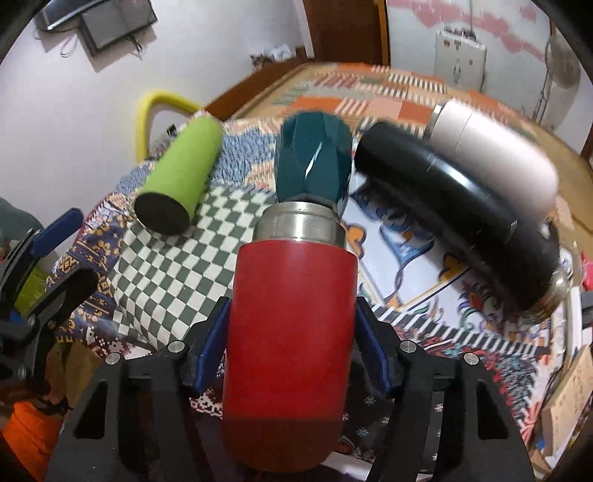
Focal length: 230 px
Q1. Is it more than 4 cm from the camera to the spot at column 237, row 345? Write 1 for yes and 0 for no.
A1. 1

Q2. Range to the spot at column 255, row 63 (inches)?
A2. 56.1

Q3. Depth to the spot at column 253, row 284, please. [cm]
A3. 8.7

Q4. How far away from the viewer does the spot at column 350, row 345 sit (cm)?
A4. 8.9

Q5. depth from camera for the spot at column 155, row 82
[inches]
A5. 34.4

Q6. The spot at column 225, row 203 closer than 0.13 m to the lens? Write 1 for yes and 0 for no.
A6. 0

